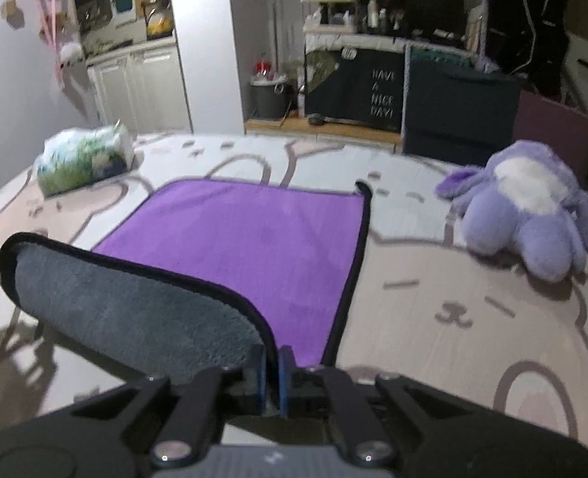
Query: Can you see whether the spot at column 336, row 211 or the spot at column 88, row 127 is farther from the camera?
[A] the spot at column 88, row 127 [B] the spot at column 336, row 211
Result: [A] the spot at column 88, row 127
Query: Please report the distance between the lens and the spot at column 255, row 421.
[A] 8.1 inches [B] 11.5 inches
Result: [A] 8.1 inches
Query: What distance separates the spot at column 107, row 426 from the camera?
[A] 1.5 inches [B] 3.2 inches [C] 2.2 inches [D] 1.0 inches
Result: [C] 2.2 inches
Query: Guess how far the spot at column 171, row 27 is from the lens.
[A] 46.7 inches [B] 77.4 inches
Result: [B] 77.4 inches
